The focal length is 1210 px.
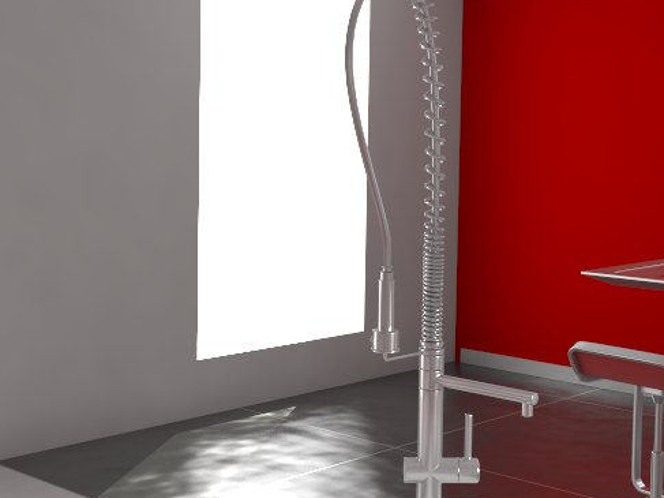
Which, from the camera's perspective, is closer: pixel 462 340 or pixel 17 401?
pixel 17 401

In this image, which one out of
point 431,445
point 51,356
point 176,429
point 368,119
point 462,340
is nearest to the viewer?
point 431,445

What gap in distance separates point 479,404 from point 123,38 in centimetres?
277

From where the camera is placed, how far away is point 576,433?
615 cm

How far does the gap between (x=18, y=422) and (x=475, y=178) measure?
11.2ft

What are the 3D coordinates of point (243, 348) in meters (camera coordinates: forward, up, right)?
(6.66, -0.54, -0.48)

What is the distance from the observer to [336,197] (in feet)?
24.1

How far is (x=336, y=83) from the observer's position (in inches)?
287

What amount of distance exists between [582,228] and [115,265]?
2886mm

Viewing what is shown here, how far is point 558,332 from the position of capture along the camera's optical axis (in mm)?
7394

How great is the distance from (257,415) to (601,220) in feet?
7.74

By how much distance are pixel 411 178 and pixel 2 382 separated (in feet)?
9.79

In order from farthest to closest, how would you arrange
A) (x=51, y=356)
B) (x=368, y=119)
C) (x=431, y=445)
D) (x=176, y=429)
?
(x=368, y=119)
(x=176, y=429)
(x=51, y=356)
(x=431, y=445)

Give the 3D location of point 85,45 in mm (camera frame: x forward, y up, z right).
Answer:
(5652, 954, -1158)

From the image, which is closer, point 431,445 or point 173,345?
point 431,445

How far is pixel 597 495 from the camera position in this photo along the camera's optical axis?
5118 millimetres

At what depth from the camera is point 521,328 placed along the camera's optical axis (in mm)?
7576

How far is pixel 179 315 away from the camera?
20.4 ft

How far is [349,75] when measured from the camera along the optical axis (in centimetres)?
179

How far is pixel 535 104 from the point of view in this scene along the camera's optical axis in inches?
291

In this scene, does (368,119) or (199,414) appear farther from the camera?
(368,119)

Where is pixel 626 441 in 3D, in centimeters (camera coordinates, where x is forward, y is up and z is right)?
(600, -95, 145)

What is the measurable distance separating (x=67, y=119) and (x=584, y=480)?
285 cm
